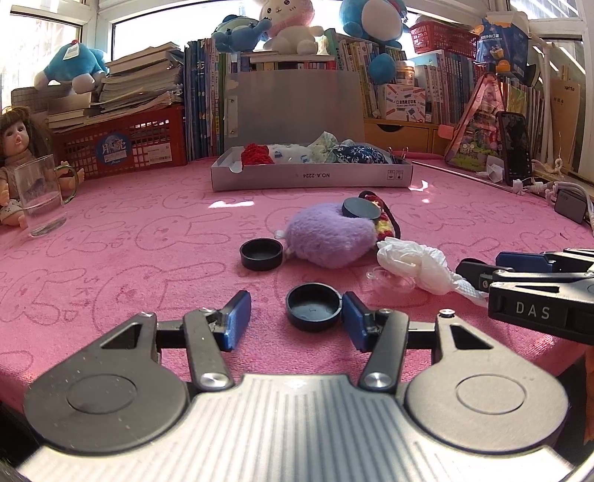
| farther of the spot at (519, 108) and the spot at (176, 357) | The spot at (519, 108) |
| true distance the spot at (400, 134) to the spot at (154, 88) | 60cm |
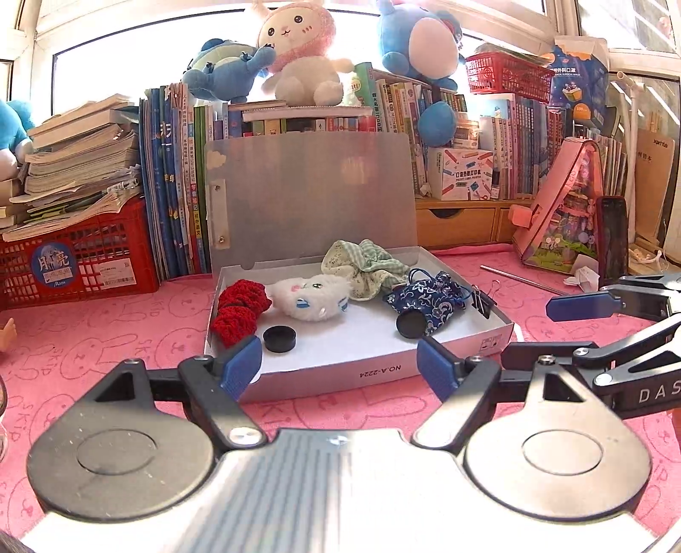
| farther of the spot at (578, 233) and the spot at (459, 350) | The spot at (578, 233) |
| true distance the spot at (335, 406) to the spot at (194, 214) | 34cm |
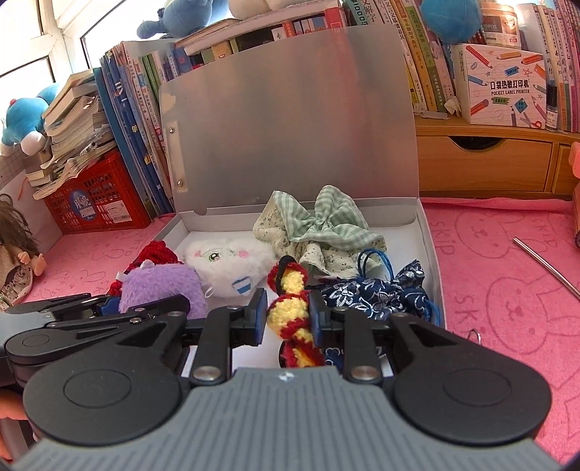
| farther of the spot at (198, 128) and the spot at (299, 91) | The spot at (198, 128) |
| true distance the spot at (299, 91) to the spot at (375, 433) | 30cm |
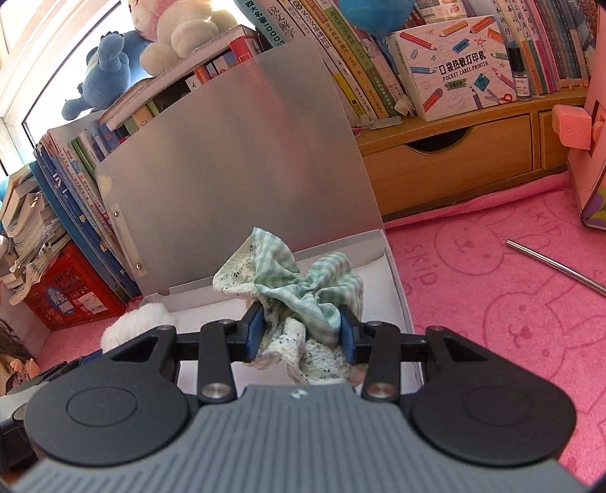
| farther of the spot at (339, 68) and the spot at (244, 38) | The spot at (339, 68) |
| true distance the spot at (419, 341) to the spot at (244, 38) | 27cm |
